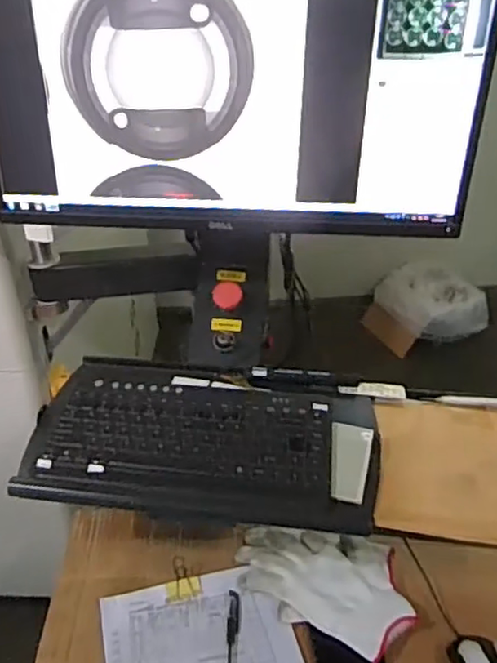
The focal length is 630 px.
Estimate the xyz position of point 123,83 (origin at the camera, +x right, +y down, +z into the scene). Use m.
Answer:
(-0.135, -0.267, 0.674)

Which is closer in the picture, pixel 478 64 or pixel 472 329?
pixel 478 64

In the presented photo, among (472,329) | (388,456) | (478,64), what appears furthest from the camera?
(472,329)

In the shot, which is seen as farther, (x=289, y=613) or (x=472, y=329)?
(x=472, y=329)

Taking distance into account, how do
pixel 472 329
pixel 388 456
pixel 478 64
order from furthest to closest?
1. pixel 472 329
2. pixel 388 456
3. pixel 478 64

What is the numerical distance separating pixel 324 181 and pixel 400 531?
382 millimetres

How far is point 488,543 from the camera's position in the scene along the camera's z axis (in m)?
0.63

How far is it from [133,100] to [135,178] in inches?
3.44

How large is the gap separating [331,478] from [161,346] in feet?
4.63

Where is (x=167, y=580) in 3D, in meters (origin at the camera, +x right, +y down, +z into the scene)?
(-0.100, 0.308, 0.772)

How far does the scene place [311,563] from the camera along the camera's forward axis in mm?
753

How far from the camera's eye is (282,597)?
2.394 feet

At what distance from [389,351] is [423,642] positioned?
1533 mm

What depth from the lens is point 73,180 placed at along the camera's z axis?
0.73 metres

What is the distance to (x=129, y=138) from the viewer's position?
0.70 meters

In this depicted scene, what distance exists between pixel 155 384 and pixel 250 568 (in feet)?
0.82

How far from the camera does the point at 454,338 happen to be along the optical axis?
2.18 meters

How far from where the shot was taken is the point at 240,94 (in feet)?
2.21

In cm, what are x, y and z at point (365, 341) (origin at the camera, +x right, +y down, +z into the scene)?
(40.5, 3.6, 222.5)

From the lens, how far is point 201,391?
2.494 ft

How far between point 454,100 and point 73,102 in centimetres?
40.6

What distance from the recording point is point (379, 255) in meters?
2.27
